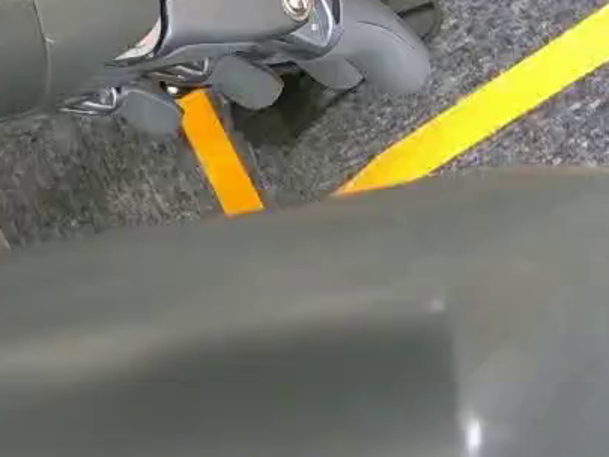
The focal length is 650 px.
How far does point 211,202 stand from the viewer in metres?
0.706

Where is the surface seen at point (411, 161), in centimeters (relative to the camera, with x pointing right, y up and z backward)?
(10.1, 6.4, -63.3)

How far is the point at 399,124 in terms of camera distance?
63.7 centimetres

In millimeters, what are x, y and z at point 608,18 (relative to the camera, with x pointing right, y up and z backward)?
(258, 179, -576)

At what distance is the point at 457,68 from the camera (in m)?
0.620

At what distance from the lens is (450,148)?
0.621 metres

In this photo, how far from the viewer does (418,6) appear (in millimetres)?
624

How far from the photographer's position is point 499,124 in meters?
0.606

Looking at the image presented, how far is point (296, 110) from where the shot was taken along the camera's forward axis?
0.668 m

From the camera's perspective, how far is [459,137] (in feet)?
2.028

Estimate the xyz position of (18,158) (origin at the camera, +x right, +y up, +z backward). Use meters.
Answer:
(-0.365, 0.089, -0.794)

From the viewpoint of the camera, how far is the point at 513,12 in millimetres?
603
